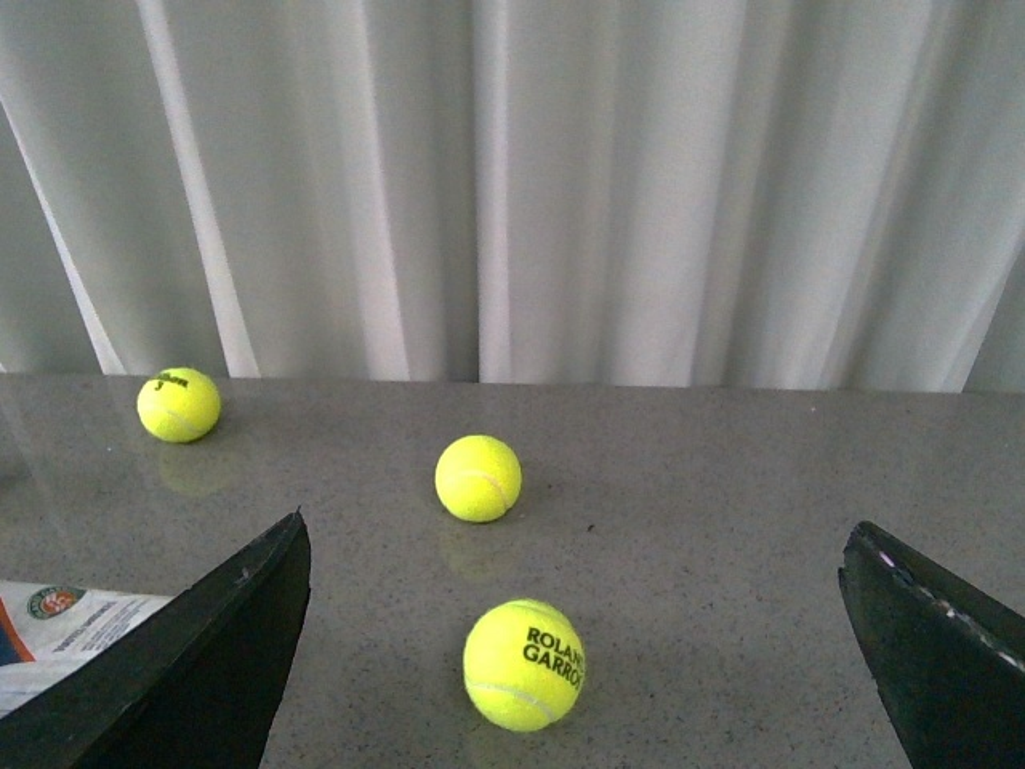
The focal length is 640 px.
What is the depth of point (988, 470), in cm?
58.3
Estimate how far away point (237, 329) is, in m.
0.677
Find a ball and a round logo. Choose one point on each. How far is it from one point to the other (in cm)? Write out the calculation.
Ball: pixel (524, 664), depth ≈ 33.2 cm
Round logo: pixel (48, 601), depth ≈ 38.0 cm
Difference in the image plane ≈ 28.6 cm
Depth difference = 38.0 - 33.2 = 4.8 cm
Total distance = sqrt(difference in the image plane^2 + depth difference^2) = sqrt(28.6^2 + 4.8^2) = 29.0 cm
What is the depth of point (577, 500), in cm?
53.6
